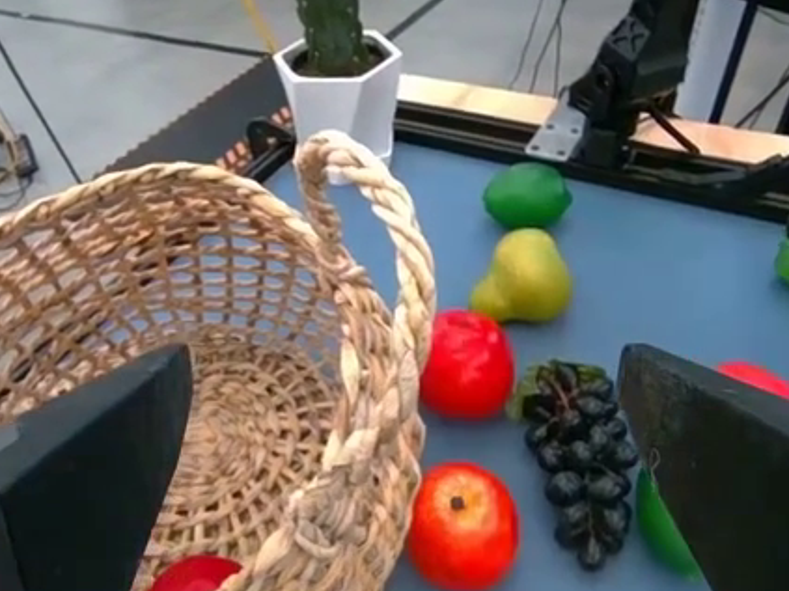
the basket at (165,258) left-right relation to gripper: Left.
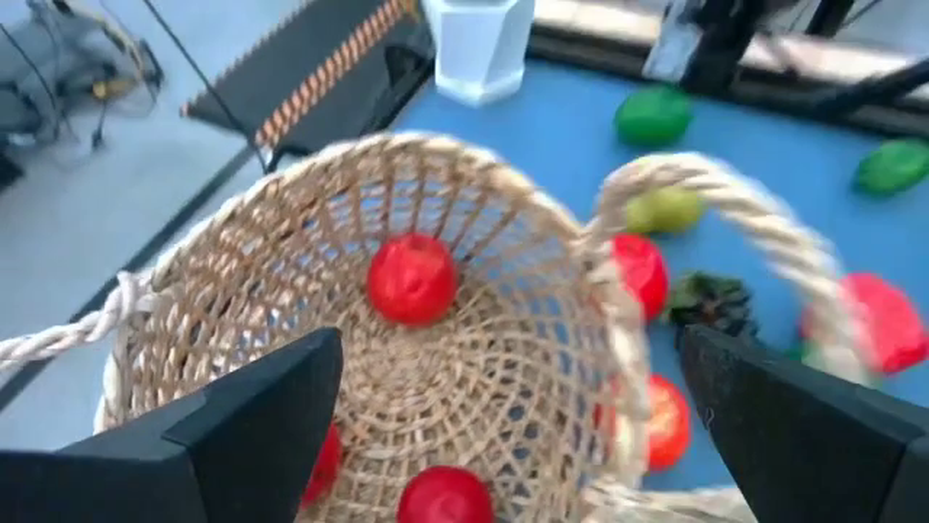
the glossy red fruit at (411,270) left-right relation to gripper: Left.
